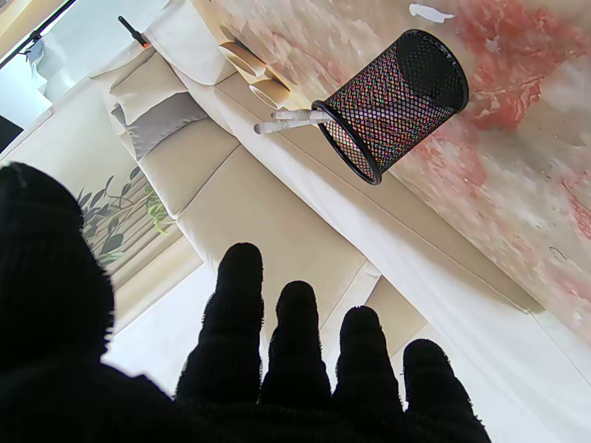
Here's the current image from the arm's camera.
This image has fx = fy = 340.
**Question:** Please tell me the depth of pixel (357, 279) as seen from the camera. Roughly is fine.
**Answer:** about 0.54 metres

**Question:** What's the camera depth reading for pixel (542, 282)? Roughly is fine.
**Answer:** about 0.41 metres

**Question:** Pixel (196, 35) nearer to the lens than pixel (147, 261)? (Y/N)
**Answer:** N

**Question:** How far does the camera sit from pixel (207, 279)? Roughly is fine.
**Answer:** about 0.62 metres

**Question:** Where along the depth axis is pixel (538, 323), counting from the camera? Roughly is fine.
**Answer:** about 0.45 metres

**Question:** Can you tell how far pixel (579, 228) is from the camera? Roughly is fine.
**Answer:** about 0.28 metres

